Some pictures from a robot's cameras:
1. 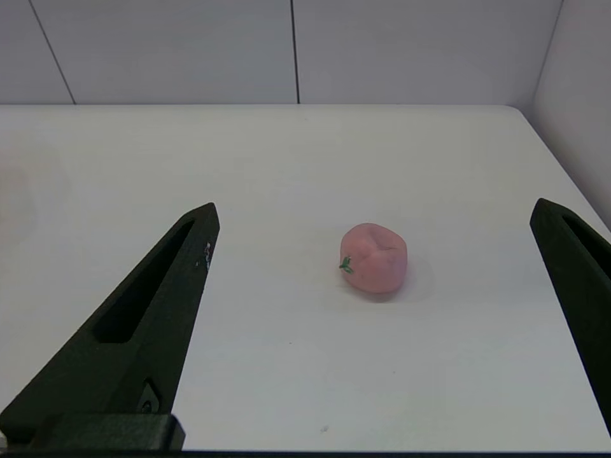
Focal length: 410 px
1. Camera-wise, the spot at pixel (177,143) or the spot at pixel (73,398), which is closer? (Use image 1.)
Out of the spot at pixel (177,143) and the spot at pixel (73,398), closest to the camera is the spot at pixel (73,398).
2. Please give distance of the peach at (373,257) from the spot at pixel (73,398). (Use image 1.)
The peach at (373,257) and the spot at pixel (73,398) are 254 millimeters apart.
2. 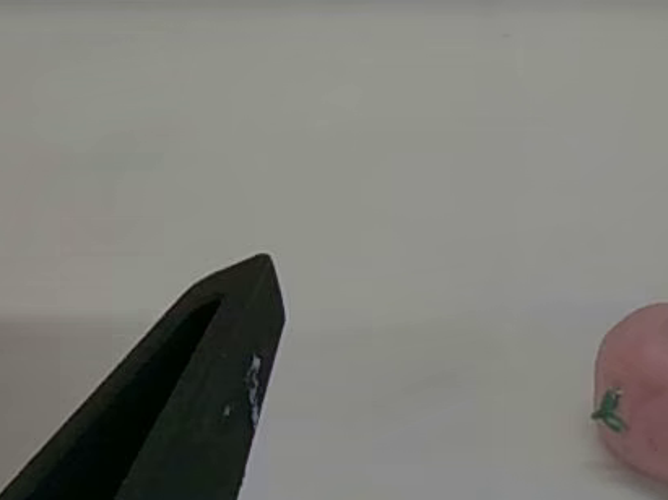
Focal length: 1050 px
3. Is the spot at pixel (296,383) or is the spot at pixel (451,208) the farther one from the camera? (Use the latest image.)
Checking the spot at pixel (296,383) against the spot at pixel (451,208), the farther from the camera turns out to be the spot at pixel (451,208).
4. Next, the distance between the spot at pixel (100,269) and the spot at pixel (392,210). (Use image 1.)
The vector from the spot at pixel (100,269) to the spot at pixel (392,210) has a length of 281 millimeters.
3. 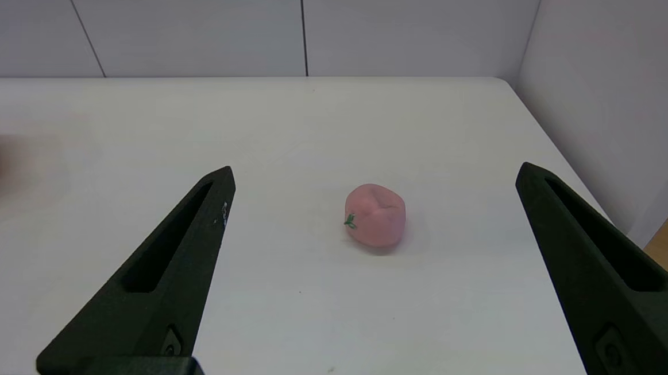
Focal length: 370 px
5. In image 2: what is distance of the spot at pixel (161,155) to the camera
From where the picture was taken, the spot at pixel (161,155) is about 551 millimeters away.
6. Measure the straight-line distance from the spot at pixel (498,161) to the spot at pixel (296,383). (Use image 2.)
The vector from the spot at pixel (498,161) to the spot at pixel (296,383) has a length of 171 millimeters.
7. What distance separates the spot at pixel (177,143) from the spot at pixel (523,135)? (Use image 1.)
A string stretched from the spot at pixel (177,143) to the spot at pixel (523,135) would measure 474 millimeters.
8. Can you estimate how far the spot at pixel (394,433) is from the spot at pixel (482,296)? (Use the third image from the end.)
distance from the spot at pixel (482,296) to the spot at pixel (394,433) is roughly 138 millimeters
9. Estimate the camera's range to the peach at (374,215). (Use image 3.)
As far as I can tell, the peach at (374,215) is 307 millimeters from the camera.
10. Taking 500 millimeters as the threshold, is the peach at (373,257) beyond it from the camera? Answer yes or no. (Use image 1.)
No.
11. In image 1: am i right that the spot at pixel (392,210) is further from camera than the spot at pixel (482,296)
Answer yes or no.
Yes.
